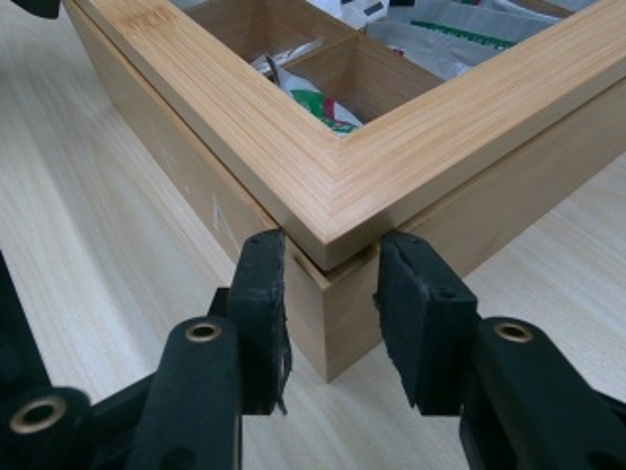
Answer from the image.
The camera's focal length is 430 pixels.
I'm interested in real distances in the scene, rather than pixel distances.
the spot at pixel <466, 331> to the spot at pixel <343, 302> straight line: 3.3 cm
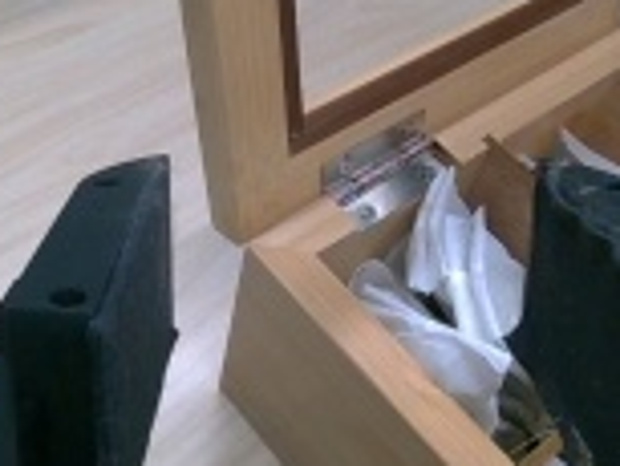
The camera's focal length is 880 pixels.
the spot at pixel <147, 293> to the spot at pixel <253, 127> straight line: 10.9 cm
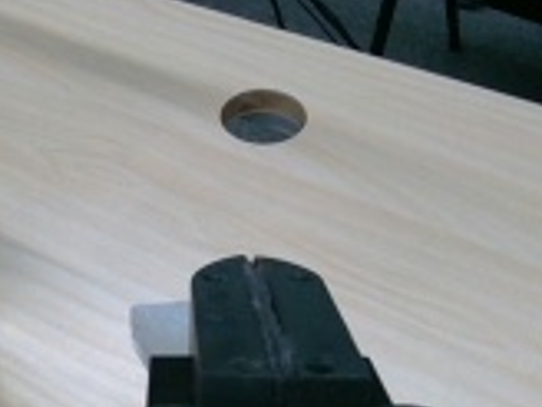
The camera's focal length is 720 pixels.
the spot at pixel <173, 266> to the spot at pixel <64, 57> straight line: 19.1 cm
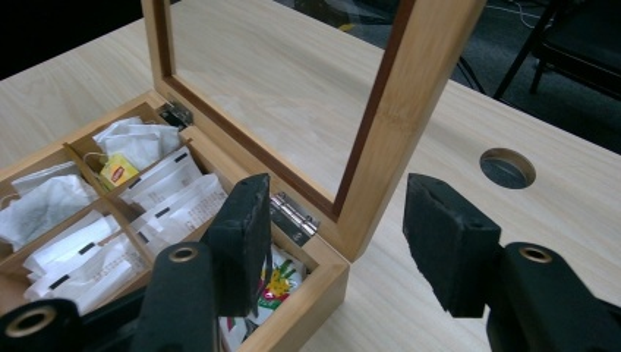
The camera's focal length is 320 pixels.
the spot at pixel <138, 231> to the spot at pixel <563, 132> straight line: 40.5 cm
